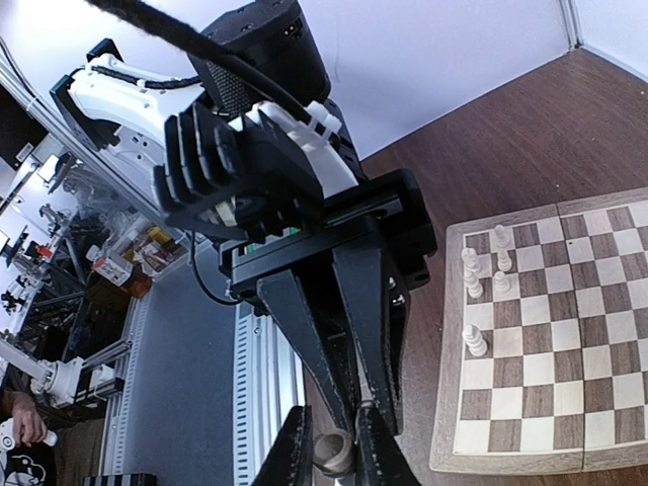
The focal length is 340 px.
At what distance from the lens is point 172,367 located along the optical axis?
0.59 metres

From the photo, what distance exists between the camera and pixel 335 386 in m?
0.12

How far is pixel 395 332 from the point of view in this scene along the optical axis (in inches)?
6.17

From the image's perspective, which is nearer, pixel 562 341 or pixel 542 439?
pixel 542 439

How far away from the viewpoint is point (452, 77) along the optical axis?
1.934 feet

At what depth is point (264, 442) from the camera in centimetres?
39.2

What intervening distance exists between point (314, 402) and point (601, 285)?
0.36 meters

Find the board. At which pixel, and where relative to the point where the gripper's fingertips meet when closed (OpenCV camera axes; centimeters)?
[547,334], offset (20.7, 3.5, 18.2)

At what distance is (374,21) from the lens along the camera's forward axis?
0.51 meters

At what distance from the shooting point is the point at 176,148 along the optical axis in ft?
0.25

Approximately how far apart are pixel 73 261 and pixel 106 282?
0.82 m

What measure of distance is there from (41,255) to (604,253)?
4092 mm

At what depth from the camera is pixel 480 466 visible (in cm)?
23.8

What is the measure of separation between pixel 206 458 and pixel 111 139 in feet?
1.52

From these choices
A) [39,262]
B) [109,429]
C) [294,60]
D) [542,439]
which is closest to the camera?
[294,60]

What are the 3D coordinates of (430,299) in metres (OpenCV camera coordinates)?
(0.123, 0.071, 0.400)

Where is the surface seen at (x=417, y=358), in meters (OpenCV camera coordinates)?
(0.100, 0.134, 0.364)

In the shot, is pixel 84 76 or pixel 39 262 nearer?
pixel 84 76
